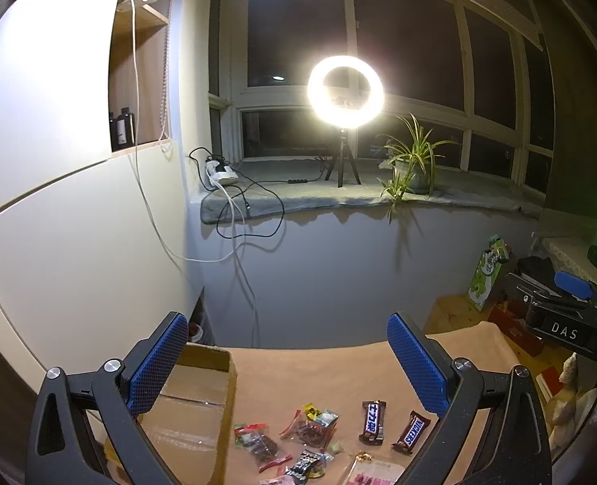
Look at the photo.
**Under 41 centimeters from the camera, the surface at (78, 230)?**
yes

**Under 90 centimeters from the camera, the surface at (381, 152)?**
no

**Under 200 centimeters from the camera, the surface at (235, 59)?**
yes

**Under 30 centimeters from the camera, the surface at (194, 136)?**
no

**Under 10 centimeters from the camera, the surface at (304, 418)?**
no

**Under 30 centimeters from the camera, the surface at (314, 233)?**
no

